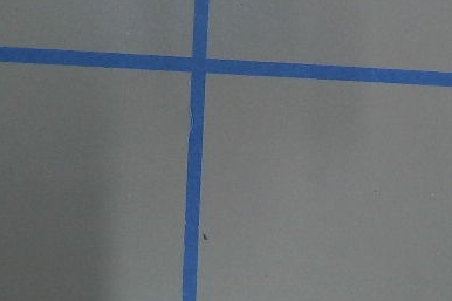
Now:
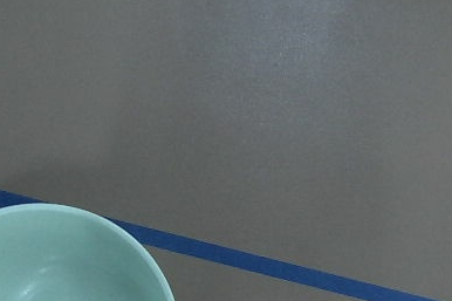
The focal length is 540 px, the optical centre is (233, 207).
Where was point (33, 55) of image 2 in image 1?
out of view
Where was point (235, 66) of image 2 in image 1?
out of view
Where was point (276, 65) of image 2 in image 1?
out of view
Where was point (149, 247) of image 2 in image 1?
out of view
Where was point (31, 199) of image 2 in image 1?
out of view
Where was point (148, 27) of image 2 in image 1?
out of view
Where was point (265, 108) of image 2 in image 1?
out of view
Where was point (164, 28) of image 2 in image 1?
out of view
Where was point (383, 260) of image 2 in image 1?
[11, 21]
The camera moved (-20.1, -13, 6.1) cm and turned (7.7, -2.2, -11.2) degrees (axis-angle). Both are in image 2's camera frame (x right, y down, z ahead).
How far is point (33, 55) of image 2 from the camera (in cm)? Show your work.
In image 1: out of view, so can't triangulate
Depth by eye ≈ 31.9 cm
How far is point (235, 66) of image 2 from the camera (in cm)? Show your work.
In image 1: out of view, so can't triangulate
Depth by eye ≈ 32.5 cm
